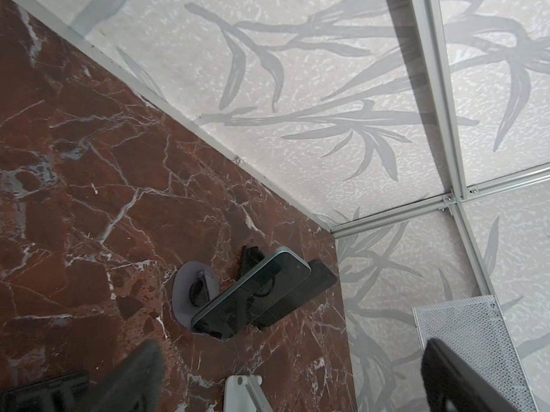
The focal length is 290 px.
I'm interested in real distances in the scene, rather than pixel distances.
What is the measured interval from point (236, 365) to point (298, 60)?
44.0 cm

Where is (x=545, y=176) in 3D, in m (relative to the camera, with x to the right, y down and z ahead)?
(0.685, -0.070, 0.700)

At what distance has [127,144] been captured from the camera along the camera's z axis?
1.288 feet

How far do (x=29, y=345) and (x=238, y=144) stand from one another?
42.8 cm

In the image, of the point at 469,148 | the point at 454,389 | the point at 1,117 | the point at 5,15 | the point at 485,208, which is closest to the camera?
the point at 454,389

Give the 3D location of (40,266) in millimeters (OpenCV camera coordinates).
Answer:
(-211, 50, 285)

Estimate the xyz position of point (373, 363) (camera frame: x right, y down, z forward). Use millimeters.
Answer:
(272, 399, 814)

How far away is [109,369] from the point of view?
0.31 m

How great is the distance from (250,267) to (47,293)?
29.5 centimetres

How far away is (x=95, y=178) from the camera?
346mm

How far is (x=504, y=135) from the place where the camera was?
612 mm

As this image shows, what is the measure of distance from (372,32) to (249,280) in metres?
0.36

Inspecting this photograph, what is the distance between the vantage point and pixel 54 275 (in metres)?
0.29

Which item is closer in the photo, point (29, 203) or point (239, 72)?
point (29, 203)

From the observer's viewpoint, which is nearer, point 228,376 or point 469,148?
point 228,376

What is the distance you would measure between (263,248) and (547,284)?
26.03 inches

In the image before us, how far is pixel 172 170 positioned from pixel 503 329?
72.5 cm

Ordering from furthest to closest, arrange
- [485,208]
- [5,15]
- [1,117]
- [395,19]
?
[485,208]
[395,19]
[5,15]
[1,117]

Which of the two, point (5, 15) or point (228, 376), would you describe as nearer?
point (5, 15)

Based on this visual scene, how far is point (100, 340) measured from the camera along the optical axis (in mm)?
311

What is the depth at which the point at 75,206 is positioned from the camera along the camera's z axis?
32.3 centimetres

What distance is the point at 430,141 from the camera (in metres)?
0.62

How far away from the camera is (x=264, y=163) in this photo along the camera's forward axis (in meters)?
0.67
